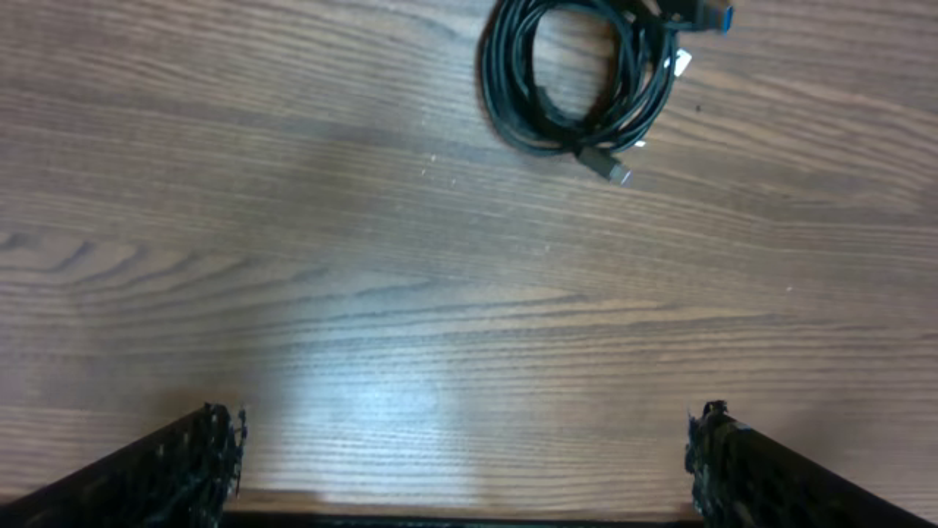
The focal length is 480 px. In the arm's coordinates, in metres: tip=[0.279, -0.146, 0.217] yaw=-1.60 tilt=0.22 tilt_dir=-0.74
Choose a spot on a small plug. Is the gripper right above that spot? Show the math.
Small plug: at (594, 156)
Spot straight below the gripper: (420, 217)
Offset right in the picture: about 0.089 m
Offset up in the picture: about 0.043 m
Picture right, in the arm's axes = (cos(yaw), sin(yaw)) = (cos(-1.60), sin(-1.60)) = (-0.029, -1.000)
Picture up, in the arm's axes = (-sin(yaw), cos(yaw)) = (1.000, -0.029)
Move = offset right * picture right + offset up * picture up = 0.089 * (-0.029, -1.000) + 0.043 * (1.000, -0.029) = (0.040, -0.090) m
Goal = tip + move = (0.279, -0.146) + (0.040, -0.090) = (0.319, -0.236) m
Length of the move = sqrt(0.040^2 + (-0.090)^2) = 0.098 m
Lined up (within 0.02 m)? 0.098 >= 0.02, so no
